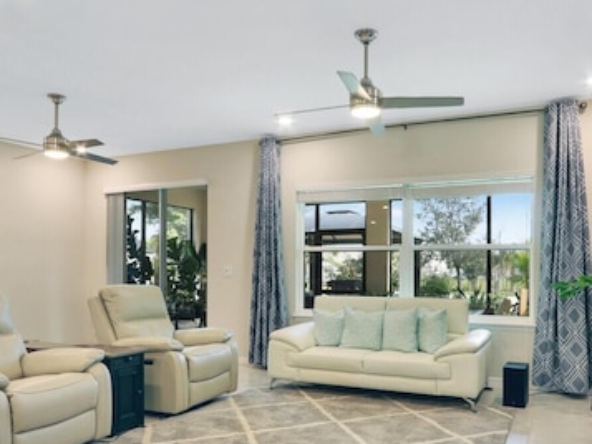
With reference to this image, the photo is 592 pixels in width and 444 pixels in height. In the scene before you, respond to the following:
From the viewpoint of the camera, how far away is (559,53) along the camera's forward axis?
4108 millimetres

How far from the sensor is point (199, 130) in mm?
6507

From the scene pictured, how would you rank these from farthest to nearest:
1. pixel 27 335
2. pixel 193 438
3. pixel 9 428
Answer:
pixel 27 335
pixel 193 438
pixel 9 428

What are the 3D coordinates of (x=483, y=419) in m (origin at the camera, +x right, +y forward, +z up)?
(1.48, 4.28, -1.56)

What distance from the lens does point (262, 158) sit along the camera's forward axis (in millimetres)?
6744

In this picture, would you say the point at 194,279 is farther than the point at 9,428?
Yes

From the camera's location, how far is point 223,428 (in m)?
4.17

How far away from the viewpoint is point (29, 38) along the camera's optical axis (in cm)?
398

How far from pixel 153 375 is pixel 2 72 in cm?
272

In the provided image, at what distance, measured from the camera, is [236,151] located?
23.2 ft

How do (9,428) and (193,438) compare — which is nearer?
(9,428)

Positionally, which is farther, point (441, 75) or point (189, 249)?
point (189, 249)

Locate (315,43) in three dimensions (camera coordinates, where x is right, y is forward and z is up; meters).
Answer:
(0.15, 3.99, 1.25)

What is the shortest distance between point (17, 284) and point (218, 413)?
361cm

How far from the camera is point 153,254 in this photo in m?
7.93

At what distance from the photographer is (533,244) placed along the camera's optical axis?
5461 millimetres

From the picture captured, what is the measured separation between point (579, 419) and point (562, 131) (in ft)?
8.52

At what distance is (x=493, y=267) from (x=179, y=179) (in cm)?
410

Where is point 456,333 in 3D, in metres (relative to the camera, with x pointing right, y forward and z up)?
(1.56, 5.28, -1.08)

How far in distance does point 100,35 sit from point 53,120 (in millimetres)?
2418

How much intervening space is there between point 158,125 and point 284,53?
2555 millimetres

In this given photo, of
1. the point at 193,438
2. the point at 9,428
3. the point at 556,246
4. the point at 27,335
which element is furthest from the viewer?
the point at 27,335

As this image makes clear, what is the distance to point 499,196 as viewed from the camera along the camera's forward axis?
18.7 ft
